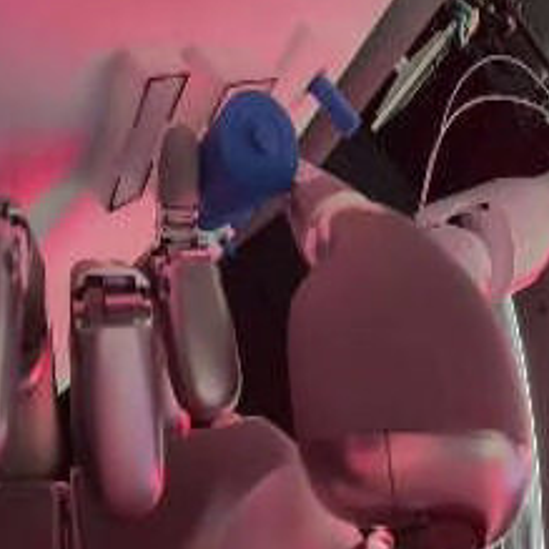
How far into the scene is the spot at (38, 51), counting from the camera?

64 millimetres

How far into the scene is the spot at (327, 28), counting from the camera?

196 millimetres

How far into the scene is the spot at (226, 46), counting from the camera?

129 millimetres

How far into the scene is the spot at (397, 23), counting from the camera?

358 millimetres

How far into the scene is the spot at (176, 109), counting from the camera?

110 millimetres

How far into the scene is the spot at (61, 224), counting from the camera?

122 millimetres

